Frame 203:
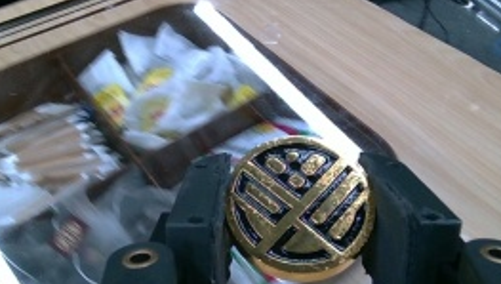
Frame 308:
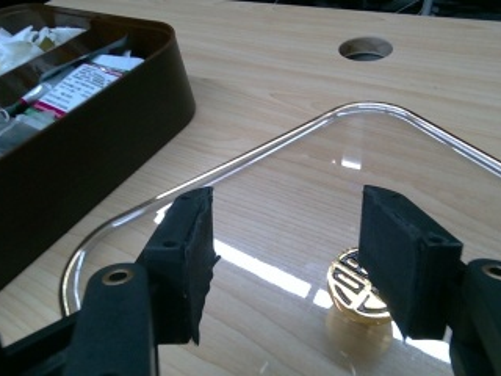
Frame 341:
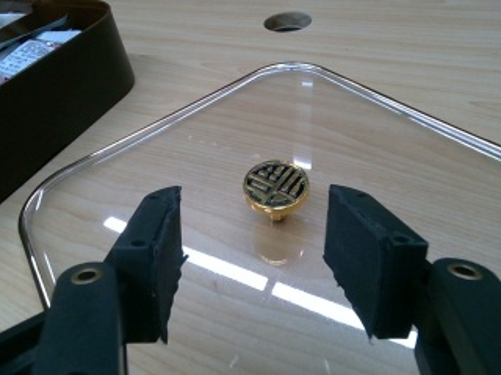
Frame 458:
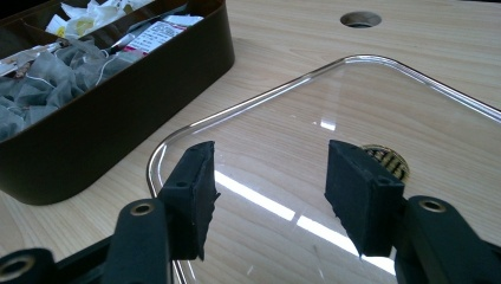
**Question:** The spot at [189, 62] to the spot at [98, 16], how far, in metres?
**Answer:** The distance is about 0.165 metres.

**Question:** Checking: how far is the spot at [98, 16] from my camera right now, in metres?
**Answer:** 0.305 metres, roughly.

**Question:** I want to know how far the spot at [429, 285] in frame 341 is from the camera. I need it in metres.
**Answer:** Its depth is about 0.071 metres.

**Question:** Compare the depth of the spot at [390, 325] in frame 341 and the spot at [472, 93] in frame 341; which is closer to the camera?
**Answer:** Pretty sure it's the spot at [390, 325] in frame 341.

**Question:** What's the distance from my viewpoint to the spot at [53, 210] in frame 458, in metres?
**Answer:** Roughly 0.190 metres from the viewpoint.

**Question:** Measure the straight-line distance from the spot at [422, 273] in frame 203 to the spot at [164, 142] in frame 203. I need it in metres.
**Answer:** roughly 0.220 metres

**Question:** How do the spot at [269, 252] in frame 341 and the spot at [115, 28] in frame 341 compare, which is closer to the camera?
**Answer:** I'd say the spot at [269, 252] in frame 341.

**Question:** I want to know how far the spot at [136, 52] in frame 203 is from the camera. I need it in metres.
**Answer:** It's 0.338 metres away.

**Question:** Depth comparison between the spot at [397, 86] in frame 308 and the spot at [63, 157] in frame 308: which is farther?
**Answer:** The spot at [397, 86] in frame 308, it's more distant.

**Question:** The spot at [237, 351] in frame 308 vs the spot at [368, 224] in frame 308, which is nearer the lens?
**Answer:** The spot at [368, 224] in frame 308 is in front.

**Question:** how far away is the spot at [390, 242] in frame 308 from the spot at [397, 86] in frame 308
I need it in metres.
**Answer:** About 0.230 metres, straight-line.

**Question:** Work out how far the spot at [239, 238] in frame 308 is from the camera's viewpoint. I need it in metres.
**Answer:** Looks like 0.196 metres.

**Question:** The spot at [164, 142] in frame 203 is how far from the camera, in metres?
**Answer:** Maybe 0.273 metres.

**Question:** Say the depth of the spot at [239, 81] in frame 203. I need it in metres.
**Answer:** I'd estimate 0.317 metres.

